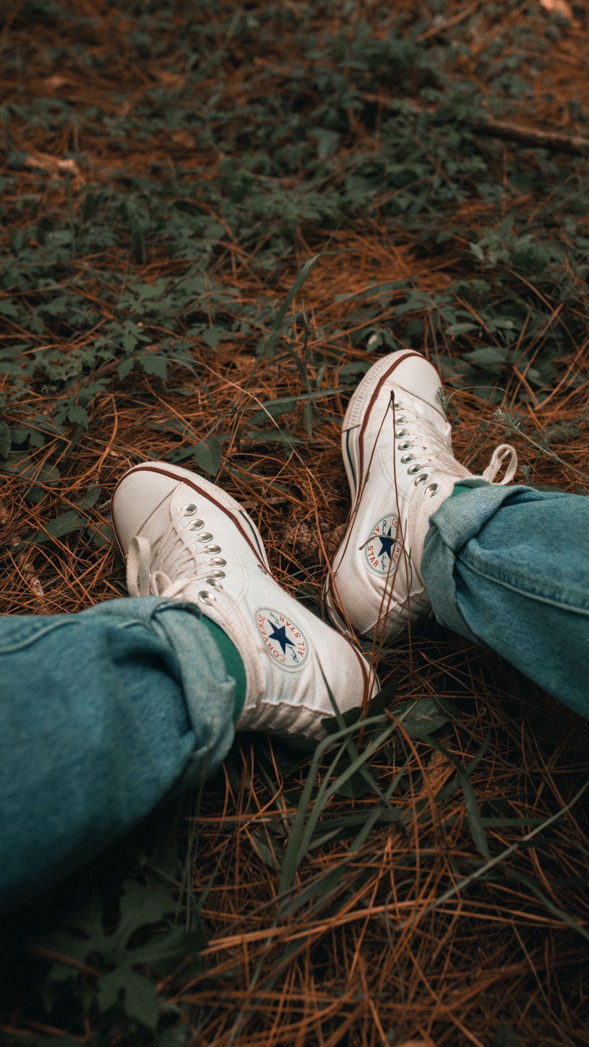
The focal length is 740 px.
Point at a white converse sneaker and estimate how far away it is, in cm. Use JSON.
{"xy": [394, 494], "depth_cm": 67.7}
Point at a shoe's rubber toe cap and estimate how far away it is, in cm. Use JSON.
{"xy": [137, 500], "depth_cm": 67.2}
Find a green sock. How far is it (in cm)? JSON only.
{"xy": [229, 663], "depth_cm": 51.9}
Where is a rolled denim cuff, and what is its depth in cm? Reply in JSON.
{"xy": [200, 686], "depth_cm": 47.3}
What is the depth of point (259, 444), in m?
0.77
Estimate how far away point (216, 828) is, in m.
0.54
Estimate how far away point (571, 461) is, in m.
0.75
